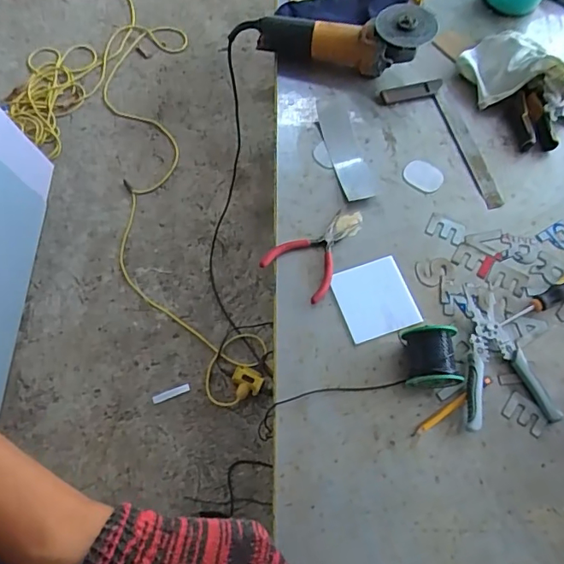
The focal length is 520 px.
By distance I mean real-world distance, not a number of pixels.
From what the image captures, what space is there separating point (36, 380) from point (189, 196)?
0.702 metres

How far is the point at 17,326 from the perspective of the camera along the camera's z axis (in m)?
1.444

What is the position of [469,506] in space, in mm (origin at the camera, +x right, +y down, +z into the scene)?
(227, 271, 626)

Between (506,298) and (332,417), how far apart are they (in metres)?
0.304

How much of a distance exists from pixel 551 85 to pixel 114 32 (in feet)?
5.092

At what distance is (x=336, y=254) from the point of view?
751 mm

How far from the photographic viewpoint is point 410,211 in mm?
789

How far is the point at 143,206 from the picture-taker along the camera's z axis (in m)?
1.620

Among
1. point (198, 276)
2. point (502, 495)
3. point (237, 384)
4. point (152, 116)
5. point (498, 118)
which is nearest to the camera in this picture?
point (502, 495)

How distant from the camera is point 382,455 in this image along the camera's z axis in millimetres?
647

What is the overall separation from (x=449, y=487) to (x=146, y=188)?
4.292ft

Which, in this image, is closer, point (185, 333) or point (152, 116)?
point (185, 333)

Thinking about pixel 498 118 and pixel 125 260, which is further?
pixel 125 260

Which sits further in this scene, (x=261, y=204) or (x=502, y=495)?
(x=261, y=204)

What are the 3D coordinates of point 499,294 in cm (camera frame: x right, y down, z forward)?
(31.0, 1.8, 73.9)

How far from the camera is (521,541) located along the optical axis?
611 mm

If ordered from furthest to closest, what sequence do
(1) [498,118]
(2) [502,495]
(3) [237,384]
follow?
(3) [237,384] > (1) [498,118] > (2) [502,495]

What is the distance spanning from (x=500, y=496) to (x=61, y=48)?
73.91 inches

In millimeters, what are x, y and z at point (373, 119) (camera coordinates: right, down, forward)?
(151, -270, 860)

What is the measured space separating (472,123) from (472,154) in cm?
8.1

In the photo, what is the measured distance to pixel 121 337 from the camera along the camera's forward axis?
57.38 inches

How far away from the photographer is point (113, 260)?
1.553 m

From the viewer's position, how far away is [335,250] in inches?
29.63
